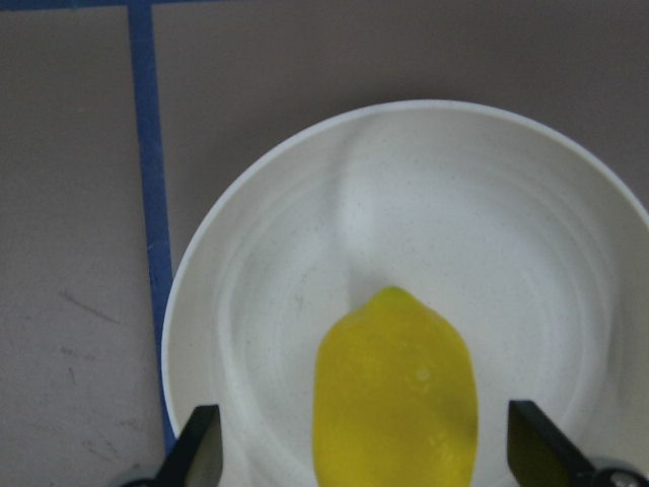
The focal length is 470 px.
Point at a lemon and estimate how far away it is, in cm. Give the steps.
Position in the image: (395, 398)
Edges: (314, 387), (475, 387)
Size in the image = 475 - 314 = 161 px
Real size ~ 5.3 cm
Depth = focal length * real size / size in the image = 470 * 5.3 / 161 = 15.5 cm
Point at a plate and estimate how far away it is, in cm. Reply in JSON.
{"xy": [464, 205], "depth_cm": 19.2}
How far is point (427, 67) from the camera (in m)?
0.189
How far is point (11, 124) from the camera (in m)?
0.200
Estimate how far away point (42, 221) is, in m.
0.205
